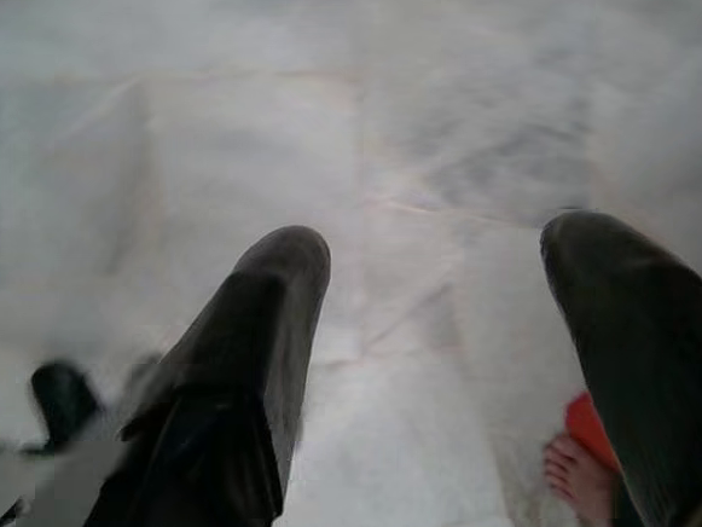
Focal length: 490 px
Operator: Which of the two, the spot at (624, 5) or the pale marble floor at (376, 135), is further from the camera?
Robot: spot at (624, 5)
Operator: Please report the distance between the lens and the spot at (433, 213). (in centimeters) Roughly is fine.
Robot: 70
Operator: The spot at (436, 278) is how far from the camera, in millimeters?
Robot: 701
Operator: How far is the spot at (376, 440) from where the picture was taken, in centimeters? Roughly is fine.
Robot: 69
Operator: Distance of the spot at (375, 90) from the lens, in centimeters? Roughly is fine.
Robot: 69
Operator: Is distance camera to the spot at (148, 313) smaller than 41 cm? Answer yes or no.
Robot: no
